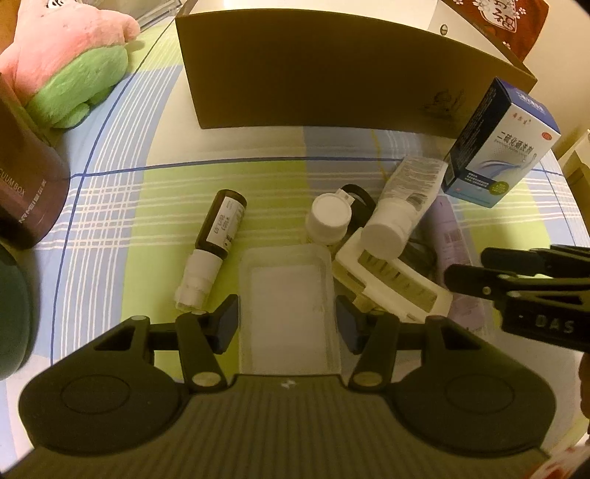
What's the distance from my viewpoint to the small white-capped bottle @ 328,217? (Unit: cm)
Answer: 15.8 centimeters or so.
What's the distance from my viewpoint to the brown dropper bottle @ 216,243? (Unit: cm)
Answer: 17.3 centimeters or so.
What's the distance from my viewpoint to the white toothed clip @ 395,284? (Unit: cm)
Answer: 16.3 centimeters or so.
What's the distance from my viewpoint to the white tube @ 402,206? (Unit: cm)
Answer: 16.3 centimeters or so.
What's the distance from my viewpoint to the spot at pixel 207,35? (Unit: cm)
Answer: 15.0 centimeters or so.
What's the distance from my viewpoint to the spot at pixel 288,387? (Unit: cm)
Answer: 5.8 centimeters or so.
